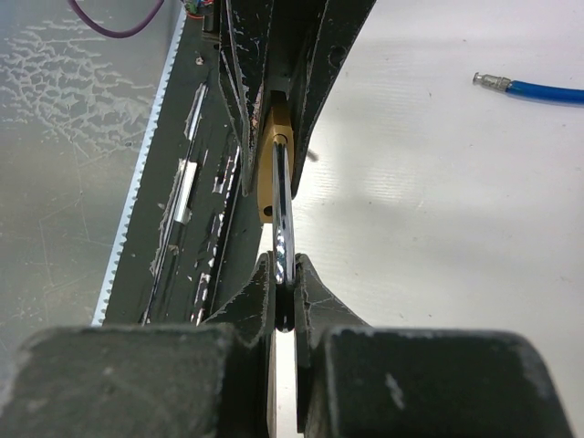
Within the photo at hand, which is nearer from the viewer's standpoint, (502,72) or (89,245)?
(502,72)

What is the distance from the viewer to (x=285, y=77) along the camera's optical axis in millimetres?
192

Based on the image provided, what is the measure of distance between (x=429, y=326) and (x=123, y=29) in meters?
0.522

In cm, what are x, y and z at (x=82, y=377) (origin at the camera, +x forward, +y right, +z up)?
(3.2, -1.9, -1.4)

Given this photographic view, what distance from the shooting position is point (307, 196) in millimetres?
368

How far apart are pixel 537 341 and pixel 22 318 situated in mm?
533

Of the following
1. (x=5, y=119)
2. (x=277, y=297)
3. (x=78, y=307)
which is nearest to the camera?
(x=277, y=297)

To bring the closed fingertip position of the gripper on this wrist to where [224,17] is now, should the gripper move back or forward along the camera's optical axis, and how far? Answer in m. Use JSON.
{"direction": "forward", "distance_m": 0.020}

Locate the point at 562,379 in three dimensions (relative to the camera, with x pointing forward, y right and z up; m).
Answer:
(0.284, 0.218, -0.128)

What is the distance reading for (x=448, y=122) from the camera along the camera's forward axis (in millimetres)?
350

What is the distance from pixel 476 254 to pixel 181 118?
0.349m

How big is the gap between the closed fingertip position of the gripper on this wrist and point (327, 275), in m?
0.203

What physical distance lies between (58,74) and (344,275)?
1.546 ft

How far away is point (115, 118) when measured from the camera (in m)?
0.445

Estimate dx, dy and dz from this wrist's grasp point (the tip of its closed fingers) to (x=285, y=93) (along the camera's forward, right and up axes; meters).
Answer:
(0.037, -0.002, 0.083)

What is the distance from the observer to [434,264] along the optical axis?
12.80 inches

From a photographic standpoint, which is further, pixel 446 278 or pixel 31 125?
pixel 31 125

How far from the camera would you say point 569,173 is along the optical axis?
31.5 cm

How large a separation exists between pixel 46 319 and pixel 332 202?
13.81 inches

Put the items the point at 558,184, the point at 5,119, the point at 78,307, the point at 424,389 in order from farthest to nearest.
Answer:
1. the point at 5,119
2. the point at 78,307
3. the point at 558,184
4. the point at 424,389

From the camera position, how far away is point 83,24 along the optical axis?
1.629 feet

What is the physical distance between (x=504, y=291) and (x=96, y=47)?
0.567 metres

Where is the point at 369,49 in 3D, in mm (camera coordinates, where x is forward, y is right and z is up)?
(388, 85, 187)

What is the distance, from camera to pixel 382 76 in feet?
1.238

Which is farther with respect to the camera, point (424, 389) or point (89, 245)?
point (89, 245)

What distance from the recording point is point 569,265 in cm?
30.0

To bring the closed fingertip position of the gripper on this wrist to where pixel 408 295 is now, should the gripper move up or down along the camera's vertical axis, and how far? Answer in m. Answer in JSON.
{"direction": "down", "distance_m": 0.052}
